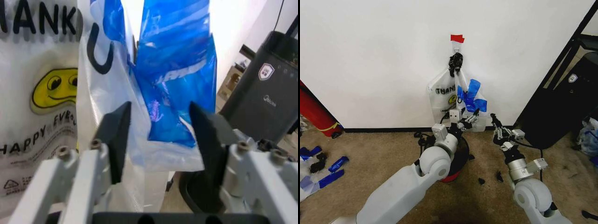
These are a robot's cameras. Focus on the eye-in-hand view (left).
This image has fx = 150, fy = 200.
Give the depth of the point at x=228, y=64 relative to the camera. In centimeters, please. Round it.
51
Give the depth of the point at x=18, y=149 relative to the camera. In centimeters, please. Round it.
23
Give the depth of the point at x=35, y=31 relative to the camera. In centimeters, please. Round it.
19
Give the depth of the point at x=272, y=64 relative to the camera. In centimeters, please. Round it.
51
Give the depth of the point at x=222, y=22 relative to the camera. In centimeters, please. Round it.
41
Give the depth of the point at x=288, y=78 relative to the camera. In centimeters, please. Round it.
49
